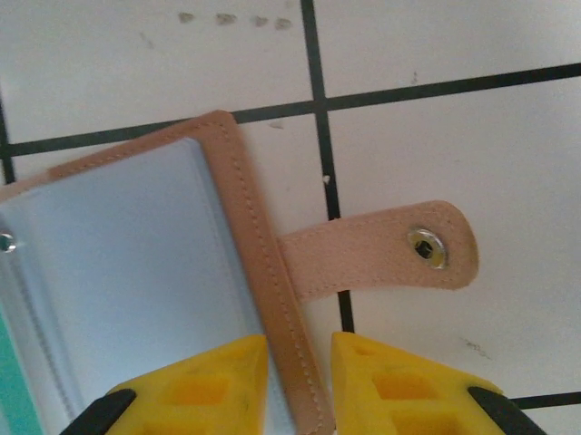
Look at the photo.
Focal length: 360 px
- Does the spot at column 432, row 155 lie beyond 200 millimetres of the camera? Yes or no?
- no
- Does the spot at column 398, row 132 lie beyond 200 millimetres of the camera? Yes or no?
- no
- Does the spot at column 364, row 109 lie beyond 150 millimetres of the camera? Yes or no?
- no
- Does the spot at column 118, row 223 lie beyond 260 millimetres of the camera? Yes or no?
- no
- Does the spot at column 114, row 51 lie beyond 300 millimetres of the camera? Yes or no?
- no
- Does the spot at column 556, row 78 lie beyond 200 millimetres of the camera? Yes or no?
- no
